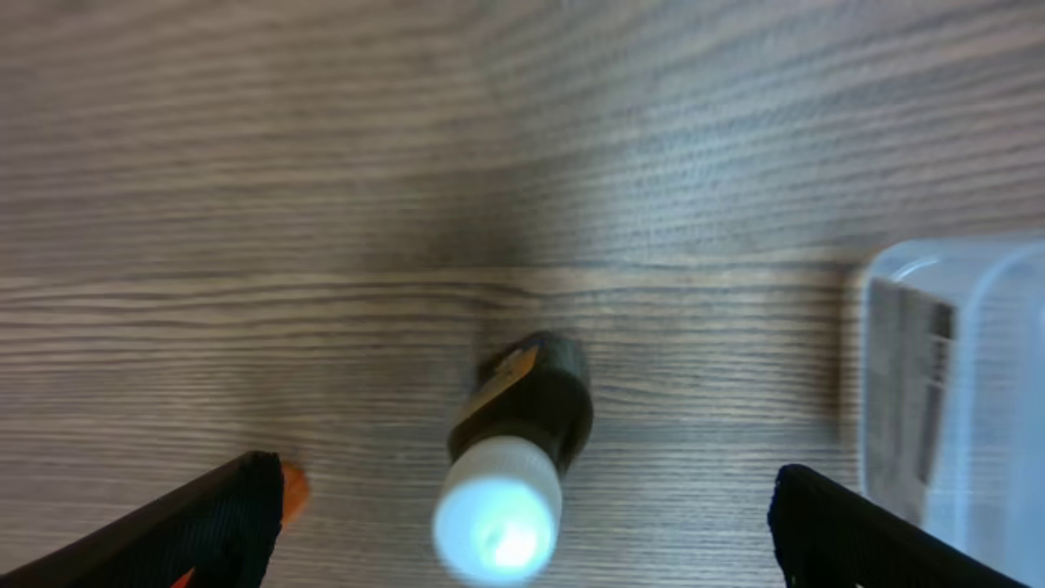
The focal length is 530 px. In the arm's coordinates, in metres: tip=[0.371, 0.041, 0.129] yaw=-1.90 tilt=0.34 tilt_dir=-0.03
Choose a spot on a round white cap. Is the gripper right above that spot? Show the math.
Round white cap: at (498, 508)
Where the gripper would land: (550, 350)
Error right in the image ≈ -0.007 m
Error up in the image ≈ -0.017 m
Image right, in the arm's axes = (cos(yaw), sin(yaw)) = (cos(-1.90), sin(-1.90)) = (-0.323, -0.946)
Image up, in the arm's axes = (-sin(yaw), cos(yaw)) = (0.946, -0.323)
Move = error right × image right + error up × image up = -0.007 × (-0.323, -0.946) + (-0.017) × (0.946, -0.323) = (-0.014, 0.012) m
New position = tip + move = (0.371, 0.041) + (-0.014, 0.012) = (0.357, 0.053) m
Length of the move = √((-0.014)² + 0.012²) = 0.018 m
Lined up (within 0.02 m)? 0.018 < 0.02, so yes
